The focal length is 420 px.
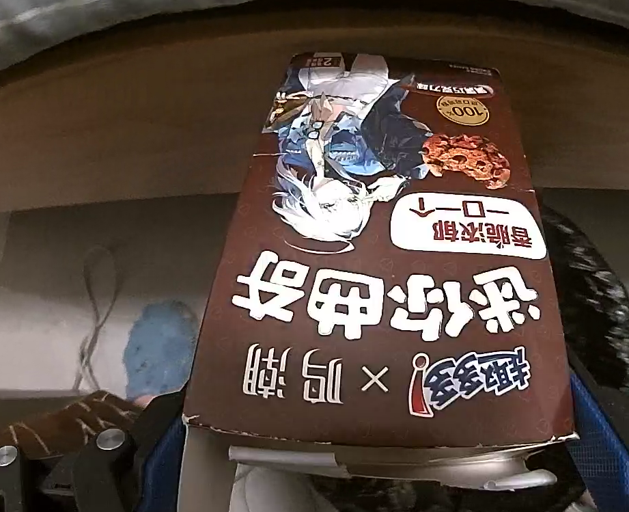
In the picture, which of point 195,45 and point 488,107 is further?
point 195,45

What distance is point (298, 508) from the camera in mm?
486

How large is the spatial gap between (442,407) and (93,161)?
0.886ft

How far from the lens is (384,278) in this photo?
100 millimetres

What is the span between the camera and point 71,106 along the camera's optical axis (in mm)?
196

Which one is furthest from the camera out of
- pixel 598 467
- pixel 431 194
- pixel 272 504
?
pixel 272 504

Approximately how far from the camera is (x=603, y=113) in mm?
192

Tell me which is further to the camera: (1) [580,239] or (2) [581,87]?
(1) [580,239]

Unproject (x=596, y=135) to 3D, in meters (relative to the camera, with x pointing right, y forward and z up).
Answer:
(0.177, 0.216, 0.078)

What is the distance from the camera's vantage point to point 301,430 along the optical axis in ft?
0.267

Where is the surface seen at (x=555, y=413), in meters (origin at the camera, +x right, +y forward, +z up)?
(0.051, 0.077, -0.035)

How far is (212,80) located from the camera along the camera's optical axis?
0.186m

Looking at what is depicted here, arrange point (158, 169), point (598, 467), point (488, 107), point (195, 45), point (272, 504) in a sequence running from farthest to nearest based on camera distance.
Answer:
1. point (272, 504)
2. point (158, 169)
3. point (195, 45)
4. point (488, 107)
5. point (598, 467)

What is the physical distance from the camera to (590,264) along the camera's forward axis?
10.98 inches

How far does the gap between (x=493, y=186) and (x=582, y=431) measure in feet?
0.242

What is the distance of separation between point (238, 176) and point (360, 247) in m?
0.202

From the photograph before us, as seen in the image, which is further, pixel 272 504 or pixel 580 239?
pixel 272 504

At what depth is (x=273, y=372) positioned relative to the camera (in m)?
0.088

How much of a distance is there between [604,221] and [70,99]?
685mm

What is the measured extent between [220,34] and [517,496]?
0.355 meters

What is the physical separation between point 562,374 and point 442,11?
146mm

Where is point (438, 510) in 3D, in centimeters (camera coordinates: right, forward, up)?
(8.6, 26.8, -19.5)

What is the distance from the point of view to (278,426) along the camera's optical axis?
0.269 feet
